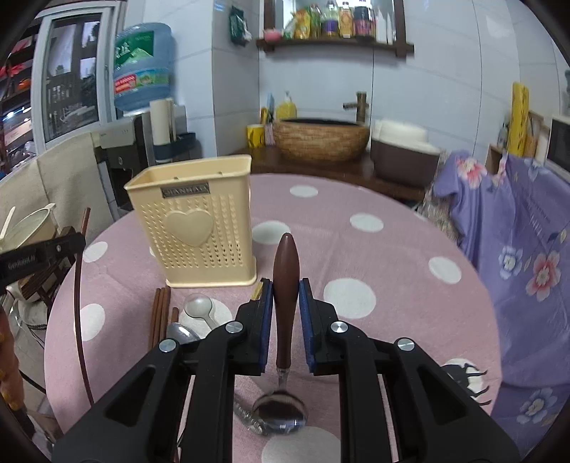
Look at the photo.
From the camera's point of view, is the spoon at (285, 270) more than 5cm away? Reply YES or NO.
YES
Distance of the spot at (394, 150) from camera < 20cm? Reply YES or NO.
NO
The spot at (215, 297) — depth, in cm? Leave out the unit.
26.4
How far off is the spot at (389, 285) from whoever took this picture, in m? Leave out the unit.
0.279
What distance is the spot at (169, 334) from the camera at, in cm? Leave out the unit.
20.1
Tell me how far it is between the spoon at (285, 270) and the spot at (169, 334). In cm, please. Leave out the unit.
18.1
